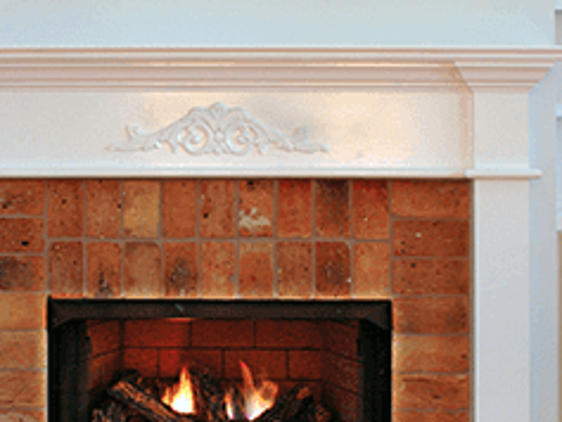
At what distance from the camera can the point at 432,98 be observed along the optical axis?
2.38 meters

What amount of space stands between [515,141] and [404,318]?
547mm

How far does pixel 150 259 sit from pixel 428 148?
785 millimetres

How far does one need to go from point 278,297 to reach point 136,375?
1.72 ft

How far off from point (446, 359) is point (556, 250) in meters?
0.42

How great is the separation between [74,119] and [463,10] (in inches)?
42.3

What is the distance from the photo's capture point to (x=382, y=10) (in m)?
2.43

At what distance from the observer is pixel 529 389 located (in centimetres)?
242

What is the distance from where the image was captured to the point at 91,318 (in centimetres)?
240

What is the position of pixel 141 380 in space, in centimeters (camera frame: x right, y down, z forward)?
(-41, 49, 255)

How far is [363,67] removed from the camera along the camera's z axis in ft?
7.64

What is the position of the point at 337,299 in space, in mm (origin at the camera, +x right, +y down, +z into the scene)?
(148, 236, 2369)

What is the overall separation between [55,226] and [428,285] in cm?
100

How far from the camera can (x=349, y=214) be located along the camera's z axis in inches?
93.1

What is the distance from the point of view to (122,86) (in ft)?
7.58

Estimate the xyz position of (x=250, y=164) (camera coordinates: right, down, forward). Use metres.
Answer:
(-0.08, -0.12, 2.33)

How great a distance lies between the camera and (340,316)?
93.7 inches

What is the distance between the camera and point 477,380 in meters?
2.37
